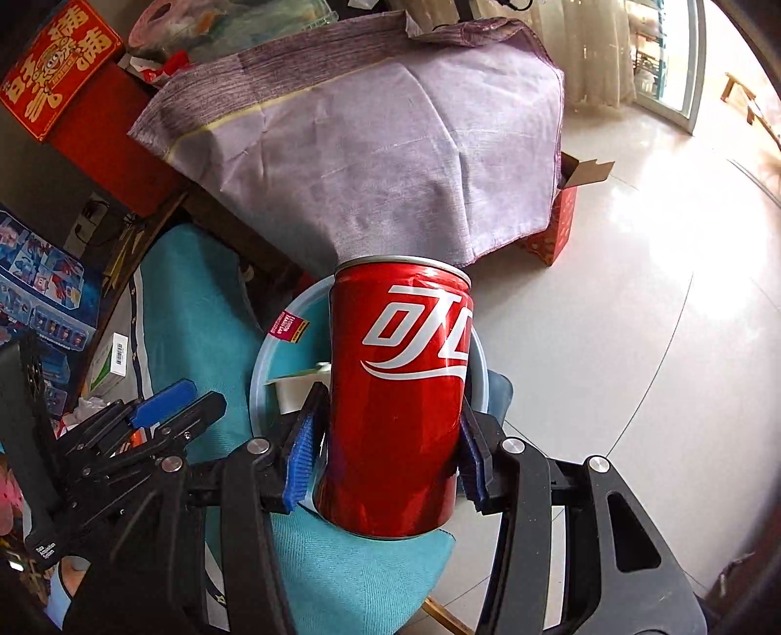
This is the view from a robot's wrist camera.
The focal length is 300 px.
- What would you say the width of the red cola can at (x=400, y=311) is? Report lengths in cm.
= 4.2
